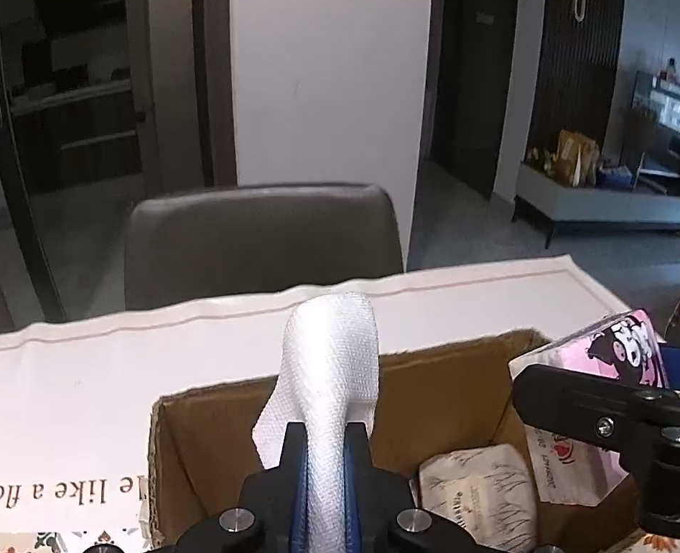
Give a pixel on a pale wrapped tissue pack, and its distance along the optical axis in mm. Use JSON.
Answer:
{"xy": [478, 495], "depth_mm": 252}

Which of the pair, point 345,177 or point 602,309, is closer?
point 602,309

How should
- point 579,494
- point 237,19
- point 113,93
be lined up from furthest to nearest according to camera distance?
point 113,93 > point 237,19 > point 579,494

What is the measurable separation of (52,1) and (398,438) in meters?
3.661

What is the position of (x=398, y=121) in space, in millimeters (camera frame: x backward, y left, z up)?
(-1331, -186, 491)

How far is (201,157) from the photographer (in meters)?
1.309

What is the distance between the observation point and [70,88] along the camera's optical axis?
258.3 cm

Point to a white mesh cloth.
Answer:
(331, 380)

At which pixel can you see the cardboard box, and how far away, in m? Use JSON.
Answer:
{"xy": [202, 447], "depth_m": 0.223}

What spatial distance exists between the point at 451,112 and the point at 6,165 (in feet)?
9.860

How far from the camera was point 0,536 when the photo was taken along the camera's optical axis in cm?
23.7

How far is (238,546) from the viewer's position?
0.216 feet

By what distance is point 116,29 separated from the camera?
260.5 centimetres

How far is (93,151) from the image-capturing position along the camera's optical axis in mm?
2737

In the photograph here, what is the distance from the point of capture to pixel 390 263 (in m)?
0.601

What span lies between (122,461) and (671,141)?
3.710 metres

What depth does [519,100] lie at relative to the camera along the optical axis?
2.368 metres

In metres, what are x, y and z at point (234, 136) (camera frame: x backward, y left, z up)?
(-1.225, 0.304, 0.414)

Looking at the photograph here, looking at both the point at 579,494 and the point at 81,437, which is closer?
the point at 579,494

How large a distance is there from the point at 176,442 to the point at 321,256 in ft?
1.282
